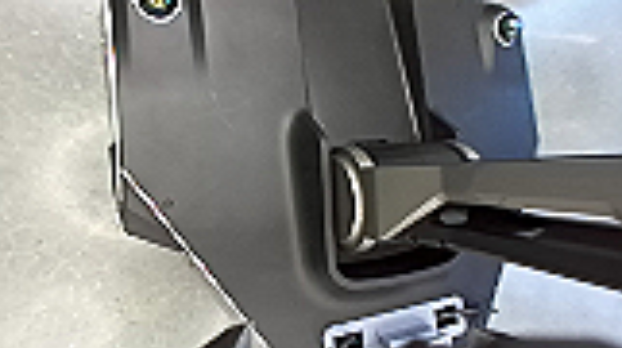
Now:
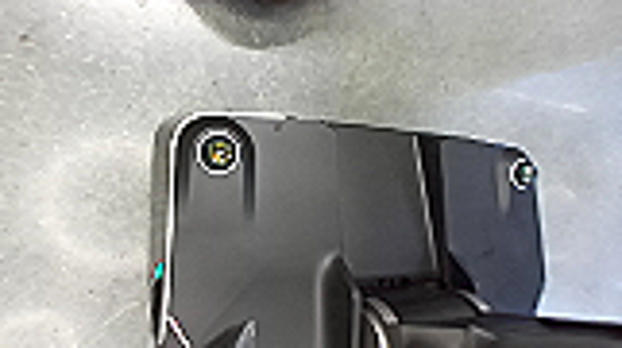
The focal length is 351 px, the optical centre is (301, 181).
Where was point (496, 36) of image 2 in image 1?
out of view
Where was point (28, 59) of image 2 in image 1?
out of view
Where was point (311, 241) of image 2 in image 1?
[272, 94]
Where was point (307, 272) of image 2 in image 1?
[271, 126]
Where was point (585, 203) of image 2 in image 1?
[587, 97]
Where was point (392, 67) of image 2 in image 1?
out of view
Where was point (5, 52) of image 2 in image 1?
out of view
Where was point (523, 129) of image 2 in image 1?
hidden
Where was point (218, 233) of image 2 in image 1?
[167, 86]
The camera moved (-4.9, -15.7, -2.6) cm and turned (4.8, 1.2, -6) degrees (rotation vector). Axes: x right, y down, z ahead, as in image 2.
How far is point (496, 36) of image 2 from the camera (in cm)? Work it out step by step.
Match in image 1: out of view, so can't triangulate
Depth by eye ≈ 105.2 cm
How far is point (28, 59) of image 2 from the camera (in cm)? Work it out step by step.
Match in image 1: out of view, so can't triangulate
Depth by eye ≈ 61.4 cm
